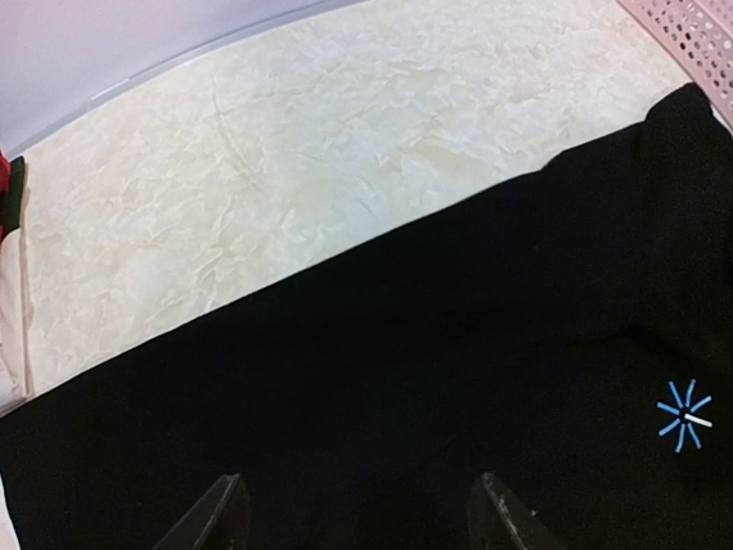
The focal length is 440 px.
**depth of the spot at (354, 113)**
around 0.326 m

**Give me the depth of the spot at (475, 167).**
around 0.307 m

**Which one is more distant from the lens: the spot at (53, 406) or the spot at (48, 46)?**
the spot at (48, 46)

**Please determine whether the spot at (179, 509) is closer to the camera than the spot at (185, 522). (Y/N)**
N

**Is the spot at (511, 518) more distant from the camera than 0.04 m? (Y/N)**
Y

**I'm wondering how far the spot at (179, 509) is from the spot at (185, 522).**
around 0.185 m

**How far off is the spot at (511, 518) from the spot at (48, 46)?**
around 0.458 m

